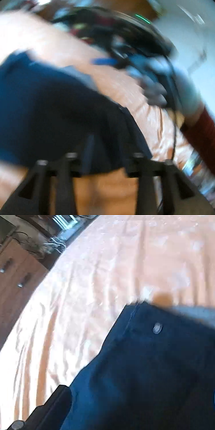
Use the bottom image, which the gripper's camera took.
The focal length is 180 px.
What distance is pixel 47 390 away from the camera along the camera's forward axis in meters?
0.35

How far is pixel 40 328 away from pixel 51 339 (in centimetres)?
7.8

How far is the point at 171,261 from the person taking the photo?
0.34m

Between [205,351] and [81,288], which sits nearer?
[205,351]

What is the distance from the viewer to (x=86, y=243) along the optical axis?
620 millimetres

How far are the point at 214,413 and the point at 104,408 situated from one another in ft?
0.46

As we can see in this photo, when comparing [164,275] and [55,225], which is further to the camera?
[55,225]

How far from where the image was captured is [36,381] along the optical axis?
381 millimetres

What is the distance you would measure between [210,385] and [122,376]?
0.378 feet

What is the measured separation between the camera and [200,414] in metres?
0.15

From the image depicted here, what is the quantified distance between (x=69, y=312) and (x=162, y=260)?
251 mm

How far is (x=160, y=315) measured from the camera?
237 mm

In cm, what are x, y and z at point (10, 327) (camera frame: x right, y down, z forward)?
(-69.2, 1.4, 112.2)

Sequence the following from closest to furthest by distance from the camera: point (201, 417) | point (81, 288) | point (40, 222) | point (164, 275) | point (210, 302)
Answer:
point (201, 417)
point (210, 302)
point (164, 275)
point (81, 288)
point (40, 222)

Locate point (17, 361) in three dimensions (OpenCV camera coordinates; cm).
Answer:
(-27.3, 10.6, 47.5)

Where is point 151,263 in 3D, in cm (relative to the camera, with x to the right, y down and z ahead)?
(9.1, -13.1, 36.6)

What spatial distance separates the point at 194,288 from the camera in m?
0.27

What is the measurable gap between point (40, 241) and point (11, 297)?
0.56 m

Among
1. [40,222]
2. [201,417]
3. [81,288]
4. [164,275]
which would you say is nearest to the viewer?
[201,417]

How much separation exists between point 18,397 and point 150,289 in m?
0.41

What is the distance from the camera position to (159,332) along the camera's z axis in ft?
0.76

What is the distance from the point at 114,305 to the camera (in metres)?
0.36

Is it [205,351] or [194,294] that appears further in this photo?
[194,294]
